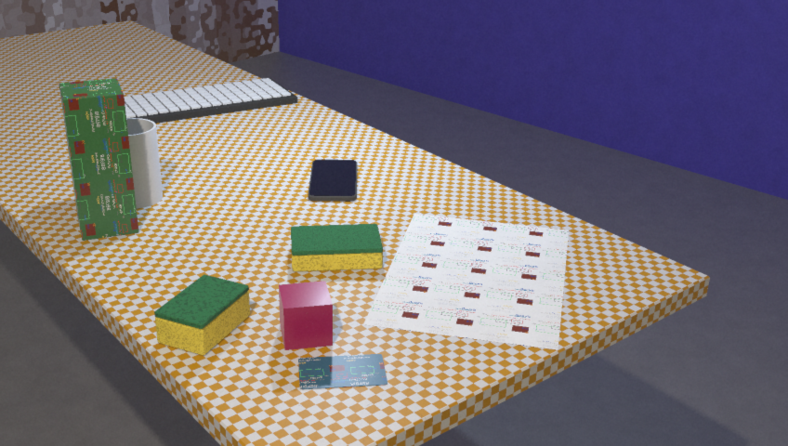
Quick one: how much further out is the surface at (x=146, y=109) than the card at pixel (x=342, y=372)? In metres, please.
The surface at (x=146, y=109) is 0.67 m farther back.
Please report the distance between the lens and the box at pixel (x=99, y=157). In metres, please.
Around 1.13 m.
Using depth, how far is the surface at (x=146, y=109) from the keyboard at pixel (x=208, y=100)? In metres, please.
They're about 0.11 m apart.
depth of the phone at pixel (x=333, y=180)
In metres, please.
That's 1.34 m.
Depth reading at the keyboard at pixel (x=208, y=100)? In metres, please.
I'd say 1.64 m.
Guess how far the surface at (x=521, y=334) is from the lens. In metres, please.
Depth: 0.99 m.
